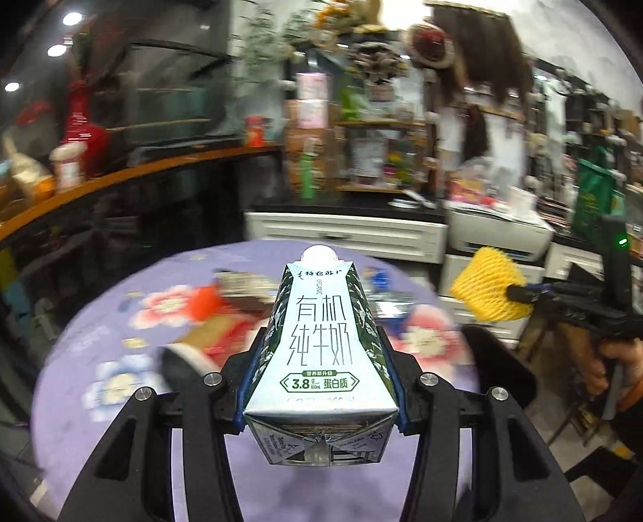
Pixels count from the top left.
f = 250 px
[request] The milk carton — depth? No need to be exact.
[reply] around 9 centimetres
